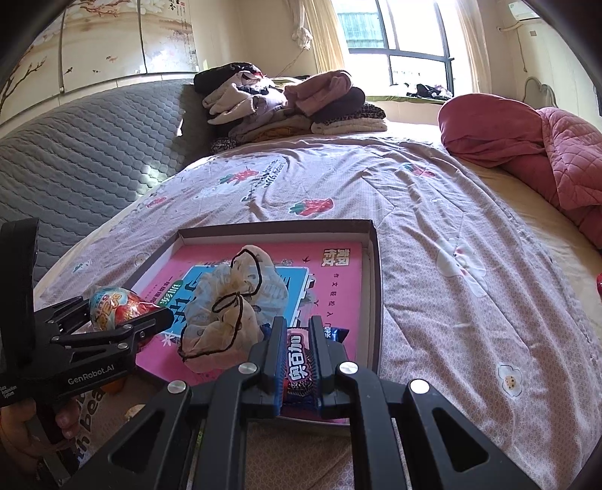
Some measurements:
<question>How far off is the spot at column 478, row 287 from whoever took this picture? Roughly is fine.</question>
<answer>18 cm</answer>
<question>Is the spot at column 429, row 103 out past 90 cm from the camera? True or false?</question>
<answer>True</answer>
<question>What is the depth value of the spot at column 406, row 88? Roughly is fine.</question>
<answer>202 cm</answer>
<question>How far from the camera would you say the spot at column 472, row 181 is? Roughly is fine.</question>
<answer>33 cm</answer>
